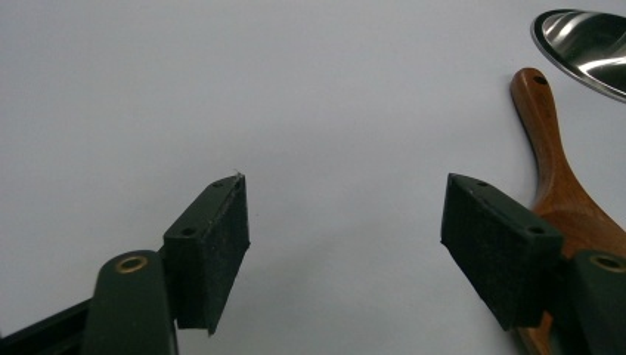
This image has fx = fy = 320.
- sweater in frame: no
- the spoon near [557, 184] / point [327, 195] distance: 12.1 centimetres
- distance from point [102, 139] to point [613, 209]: 28.3 centimetres
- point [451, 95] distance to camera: 21.9 centimetres
